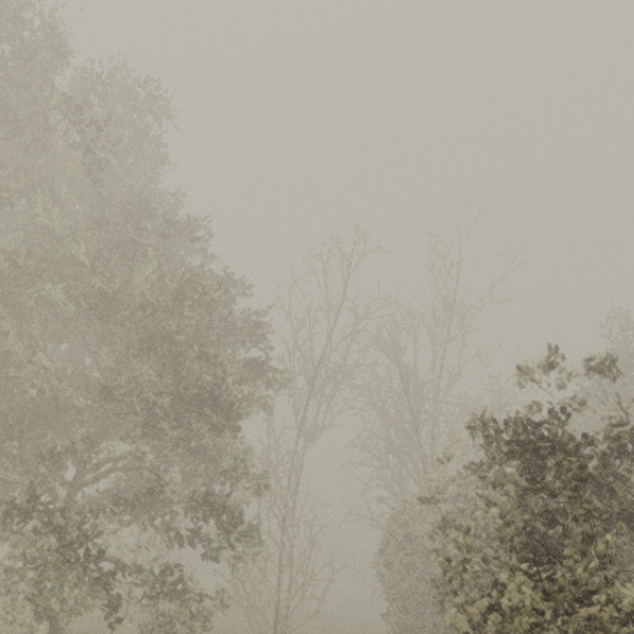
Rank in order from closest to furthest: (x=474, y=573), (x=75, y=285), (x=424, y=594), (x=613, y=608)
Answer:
1. (x=613, y=608)
2. (x=474, y=573)
3. (x=75, y=285)
4. (x=424, y=594)

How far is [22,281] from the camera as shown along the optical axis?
1183cm

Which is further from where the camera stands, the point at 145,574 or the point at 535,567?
the point at 145,574

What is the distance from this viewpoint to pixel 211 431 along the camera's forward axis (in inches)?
444

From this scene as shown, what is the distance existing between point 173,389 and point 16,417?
4.75m

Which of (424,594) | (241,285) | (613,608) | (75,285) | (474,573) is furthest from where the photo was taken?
(424,594)

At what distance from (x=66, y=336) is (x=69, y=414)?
8.05 ft

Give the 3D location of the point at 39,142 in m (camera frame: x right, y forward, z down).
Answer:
(-6.28, 12.27, -3.91)

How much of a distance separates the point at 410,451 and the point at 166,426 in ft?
36.6

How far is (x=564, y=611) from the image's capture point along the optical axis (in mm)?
6551

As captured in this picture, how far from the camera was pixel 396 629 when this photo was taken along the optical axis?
1884cm

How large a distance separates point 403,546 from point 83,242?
1386 centimetres

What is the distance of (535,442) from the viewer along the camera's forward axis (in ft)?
23.2

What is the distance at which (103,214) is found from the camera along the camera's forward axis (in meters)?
13.9

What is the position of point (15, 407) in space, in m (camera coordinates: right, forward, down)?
(-7.06, 12.34, 2.11)

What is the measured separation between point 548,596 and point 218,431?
22.6ft

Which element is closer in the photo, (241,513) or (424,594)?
(241,513)

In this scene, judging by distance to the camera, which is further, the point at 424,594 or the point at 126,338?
the point at 424,594

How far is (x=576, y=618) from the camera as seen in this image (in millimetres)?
6862

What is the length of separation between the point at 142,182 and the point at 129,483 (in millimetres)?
9703

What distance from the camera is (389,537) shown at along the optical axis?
1892 centimetres

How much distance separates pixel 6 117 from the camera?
37.0ft
